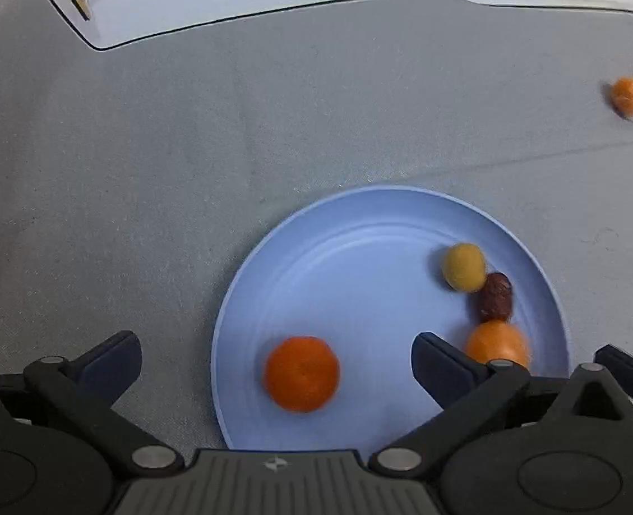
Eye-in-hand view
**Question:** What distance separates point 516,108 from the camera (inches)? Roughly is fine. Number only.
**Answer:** 12

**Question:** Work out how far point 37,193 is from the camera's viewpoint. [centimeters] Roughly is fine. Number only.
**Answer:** 22

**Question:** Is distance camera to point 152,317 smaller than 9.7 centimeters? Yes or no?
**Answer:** no

